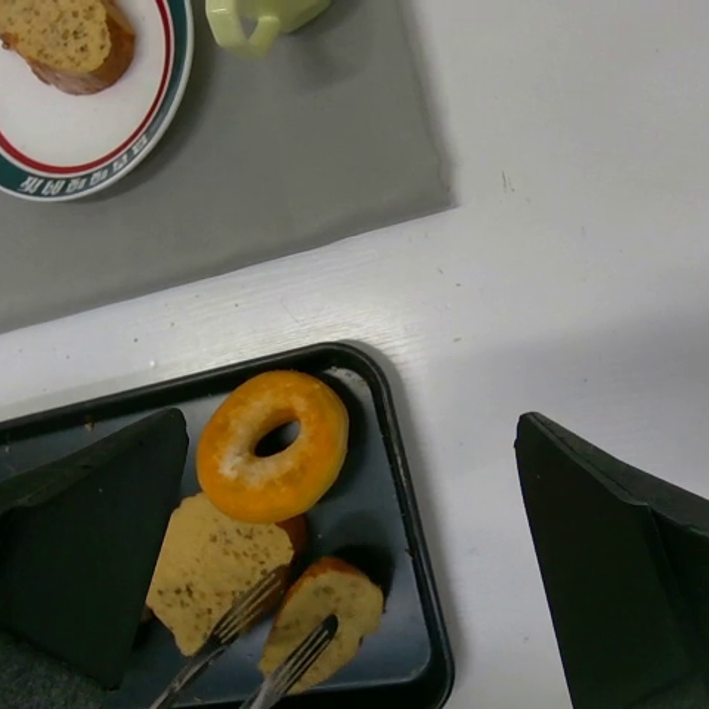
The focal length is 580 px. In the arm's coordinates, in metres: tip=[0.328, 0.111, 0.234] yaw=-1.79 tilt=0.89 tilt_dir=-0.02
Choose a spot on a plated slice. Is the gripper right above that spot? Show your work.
Plated slice: pixel (62, 33)
Spot straight below the gripper: (447, 381)
Gap right in the picture ≈ -0.242 m
Gap up in the picture ≈ 0.223 m
Picture right, in the arm's axes = (cos(yaw), sin(yaw)) = (cos(-1.79), sin(-1.79)) = (-0.217, -0.976)
Picture up, in the arm's axes = (-sin(yaw), cos(yaw)) = (0.976, -0.217)
Move = gap right × picture right + gap up × picture up = -0.242 × (-0.217, -0.976) + 0.223 × (0.976, -0.217) = (0.270, 0.188) m
Target = tip + move = (0.328, 0.111) + (0.270, 0.188) = (0.598, 0.299) m
Distance to move = √(0.270² + 0.188²) = 0.329 m
Lined up (within 0.02 m)? 0.329 ≥ 0.02, so no
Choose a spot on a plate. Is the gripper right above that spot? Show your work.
Plate: pixel (129, 126)
Spot straight below the gripper: (447, 381)
Gap right in the picture ≈ -0.210 m
Gap up in the picture ≈ 0.168 m
Picture right, in the arm's axes = (cos(yaw), sin(yaw)) = (cos(-1.79), sin(-1.79)) = (-0.217, -0.976)
Picture up, in the arm's axes = (-sin(yaw), cos(yaw)) = (0.976, -0.217)
Move = gap right × picture right + gap up × picture up = -0.210 × (-0.217, -0.976) + 0.168 × (0.976, -0.217) = (0.210, 0.169) m
Target = tip + move = (0.328, 0.111) + (0.210, 0.169) = (0.538, 0.280) m
Distance to move = √(0.210² + 0.169²) = 0.270 m
Lined up (within 0.02 m)? 0.270 ≥ 0.02, so no
